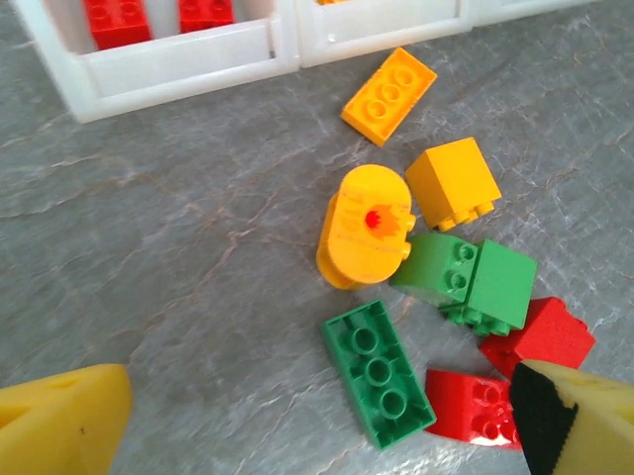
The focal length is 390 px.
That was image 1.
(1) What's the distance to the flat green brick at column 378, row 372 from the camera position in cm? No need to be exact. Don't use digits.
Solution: nineteen centimetres
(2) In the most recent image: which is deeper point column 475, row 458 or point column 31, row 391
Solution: point column 475, row 458
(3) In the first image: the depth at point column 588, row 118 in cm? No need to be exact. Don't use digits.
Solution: twenty-eight centimetres
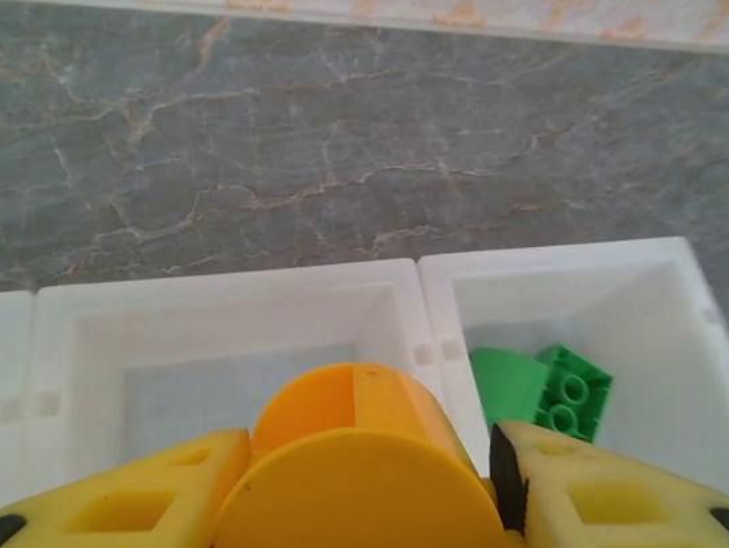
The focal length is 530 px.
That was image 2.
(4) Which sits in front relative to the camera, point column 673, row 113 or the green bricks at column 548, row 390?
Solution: the green bricks at column 548, row 390
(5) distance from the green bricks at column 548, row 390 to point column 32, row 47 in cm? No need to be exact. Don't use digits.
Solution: thirty-two centimetres
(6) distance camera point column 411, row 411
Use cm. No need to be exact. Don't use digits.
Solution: eight centimetres
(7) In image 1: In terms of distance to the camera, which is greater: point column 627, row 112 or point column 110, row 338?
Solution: point column 627, row 112
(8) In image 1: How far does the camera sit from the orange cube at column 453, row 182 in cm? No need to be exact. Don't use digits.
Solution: twenty-one centimetres
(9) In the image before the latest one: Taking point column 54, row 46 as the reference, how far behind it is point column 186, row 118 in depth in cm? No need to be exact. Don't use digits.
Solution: six centimetres
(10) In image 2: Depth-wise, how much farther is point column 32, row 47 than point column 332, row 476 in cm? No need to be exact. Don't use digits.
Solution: twenty-one centimetres
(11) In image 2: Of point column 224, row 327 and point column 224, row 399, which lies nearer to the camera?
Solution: point column 224, row 327
